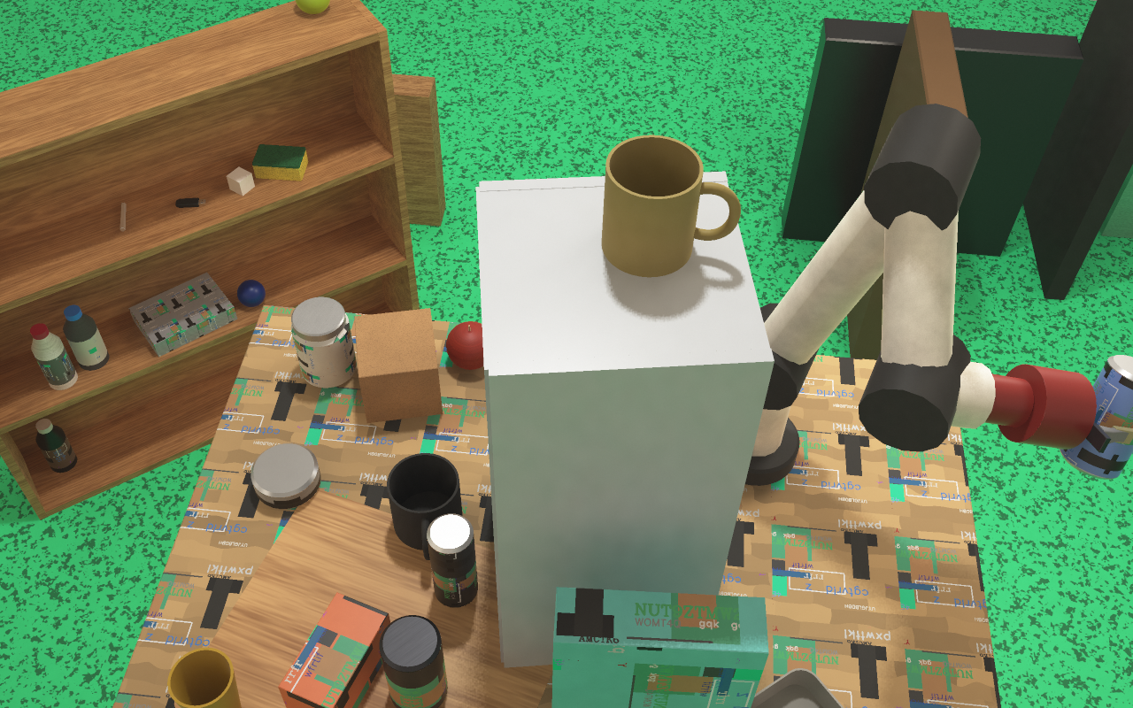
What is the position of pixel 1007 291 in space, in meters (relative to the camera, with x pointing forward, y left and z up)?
(2.879, -1.100, 0.156)

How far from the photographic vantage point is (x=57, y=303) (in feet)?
7.446

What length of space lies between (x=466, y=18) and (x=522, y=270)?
109.56 inches

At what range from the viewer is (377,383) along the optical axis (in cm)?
151.2

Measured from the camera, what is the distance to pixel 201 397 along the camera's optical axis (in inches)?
102.22

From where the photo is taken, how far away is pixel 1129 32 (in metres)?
2.493

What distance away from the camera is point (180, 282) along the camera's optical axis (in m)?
2.405

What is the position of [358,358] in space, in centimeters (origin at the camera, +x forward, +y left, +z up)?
(151.7, 27.3, -0.6)

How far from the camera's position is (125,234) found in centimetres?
212.0

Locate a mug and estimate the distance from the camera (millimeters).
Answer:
[657, 221], 963 millimeters

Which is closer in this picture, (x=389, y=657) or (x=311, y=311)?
(x=389, y=657)

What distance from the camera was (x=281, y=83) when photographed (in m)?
2.217

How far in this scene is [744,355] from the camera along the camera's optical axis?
0.956 metres

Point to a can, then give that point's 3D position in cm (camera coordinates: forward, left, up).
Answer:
(1108, 415), at (120.7, -56.6, -6.4)

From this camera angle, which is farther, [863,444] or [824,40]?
[824,40]

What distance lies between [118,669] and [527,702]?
1.205m

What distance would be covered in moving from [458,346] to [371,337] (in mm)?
124

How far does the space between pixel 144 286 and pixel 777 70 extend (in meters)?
1.987

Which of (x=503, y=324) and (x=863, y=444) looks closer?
(x=503, y=324)
